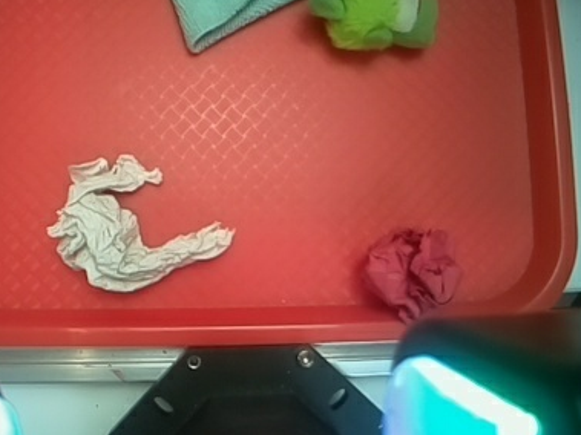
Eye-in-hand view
Of the two, pixel (456, 215) and the white paper wad at (120, 230), the one nearest the camera is the white paper wad at (120, 230).
In camera coordinates, pixel (258, 80) has a depth of 29.5 cm.
Pixel (63, 204) sits 27.1 cm from the camera.
Pixel (341, 85) is at a depth of 30.4 cm.
Looking through the camera, pixel (11, 107) is about 26.9 cm away.
The segment joining pixel (63, 204) and the white paper wad at (120, 230) has a length of 3.8 cm.
